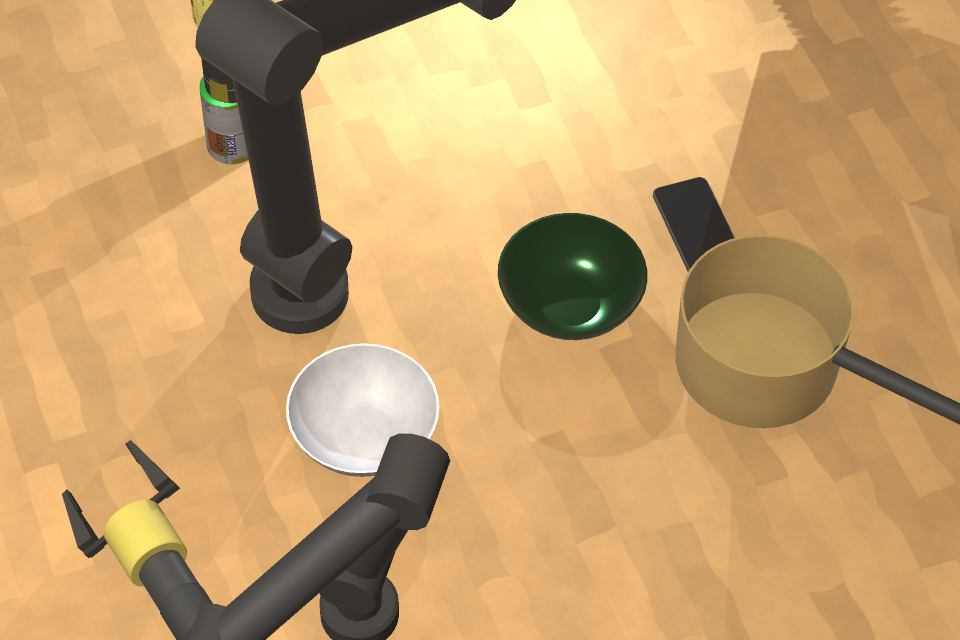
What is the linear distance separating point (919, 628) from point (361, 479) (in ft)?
2.14

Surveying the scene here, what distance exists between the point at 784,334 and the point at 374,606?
0.65 metres

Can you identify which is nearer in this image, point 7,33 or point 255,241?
point 255,241

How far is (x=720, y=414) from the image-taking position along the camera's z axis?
110.58 inches

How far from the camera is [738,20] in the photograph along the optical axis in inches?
124.68

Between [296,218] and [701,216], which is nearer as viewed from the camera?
[296,218]

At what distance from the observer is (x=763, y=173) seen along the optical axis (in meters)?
3.02

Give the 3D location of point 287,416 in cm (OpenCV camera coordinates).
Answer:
(-22.0, 11.0, 274.0)

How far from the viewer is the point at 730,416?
2.80 meters

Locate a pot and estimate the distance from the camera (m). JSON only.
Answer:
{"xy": [774, 335], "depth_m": 2.879}

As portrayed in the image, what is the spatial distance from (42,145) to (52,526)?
1.819 feet

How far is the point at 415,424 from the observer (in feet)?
9.14

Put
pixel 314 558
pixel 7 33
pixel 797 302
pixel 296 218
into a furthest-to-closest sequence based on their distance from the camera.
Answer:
pixel 7 33 > pixel 797 302 > pixel 296 218 > pixel 314 558

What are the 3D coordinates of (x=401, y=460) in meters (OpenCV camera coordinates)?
(-0.077, 0.139, 2.366)

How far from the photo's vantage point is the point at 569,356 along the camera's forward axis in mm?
2863

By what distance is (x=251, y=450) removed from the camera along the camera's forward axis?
2783 millimetres

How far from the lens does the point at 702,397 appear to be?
9.214 ft

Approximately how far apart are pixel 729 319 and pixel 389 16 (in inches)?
23.53
